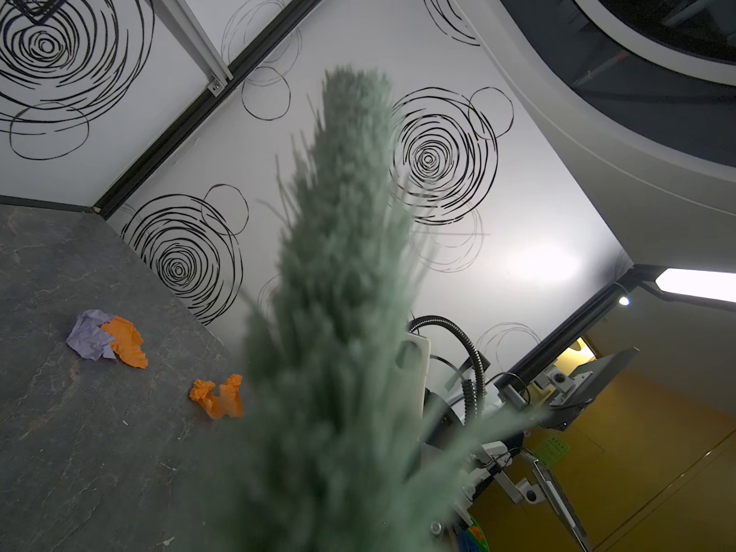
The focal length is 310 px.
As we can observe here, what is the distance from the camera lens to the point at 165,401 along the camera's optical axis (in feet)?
1.547

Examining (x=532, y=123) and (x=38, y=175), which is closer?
(x=38, y=175)

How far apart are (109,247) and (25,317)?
278mm

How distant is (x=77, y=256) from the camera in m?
0.522

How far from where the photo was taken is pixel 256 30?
0.697m

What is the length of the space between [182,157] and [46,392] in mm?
571

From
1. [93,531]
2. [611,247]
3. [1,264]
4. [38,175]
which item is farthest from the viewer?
[611,247]

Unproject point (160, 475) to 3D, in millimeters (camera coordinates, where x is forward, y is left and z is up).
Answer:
(385, 275, -246)

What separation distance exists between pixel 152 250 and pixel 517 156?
0.951m

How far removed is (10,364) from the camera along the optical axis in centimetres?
32.4

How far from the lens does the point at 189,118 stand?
27.70 inches

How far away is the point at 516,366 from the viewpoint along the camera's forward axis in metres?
0.874

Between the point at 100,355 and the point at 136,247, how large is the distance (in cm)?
43.0

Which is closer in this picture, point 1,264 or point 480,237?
point 1,264

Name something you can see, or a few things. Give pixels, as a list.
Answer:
- bristles (339, 335)

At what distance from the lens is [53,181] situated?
550mm

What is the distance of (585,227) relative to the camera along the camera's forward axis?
2.796ft

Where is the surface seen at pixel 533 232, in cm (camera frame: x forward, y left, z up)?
(83.8, -42.6, 10.5)
